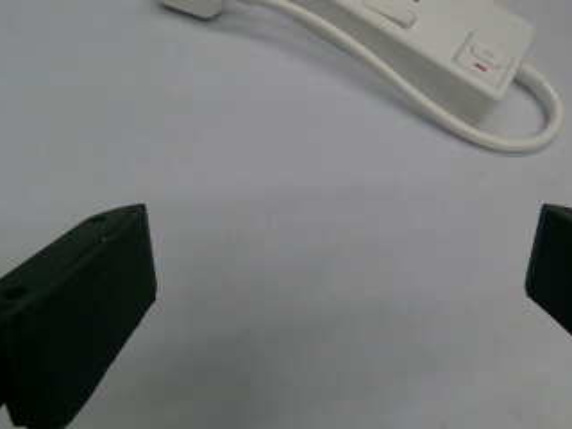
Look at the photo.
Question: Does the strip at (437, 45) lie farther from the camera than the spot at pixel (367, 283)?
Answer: yes

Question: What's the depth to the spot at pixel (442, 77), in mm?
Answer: roughly 200 millimeters

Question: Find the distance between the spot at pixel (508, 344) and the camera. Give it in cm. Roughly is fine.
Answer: roughly 15 centimeters

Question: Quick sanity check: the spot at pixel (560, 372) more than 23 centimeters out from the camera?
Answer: no

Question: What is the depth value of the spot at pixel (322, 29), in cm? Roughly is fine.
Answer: roughly 20 centimeters

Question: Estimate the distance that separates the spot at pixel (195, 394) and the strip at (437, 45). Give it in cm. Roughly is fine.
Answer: roughly 20 centimeters

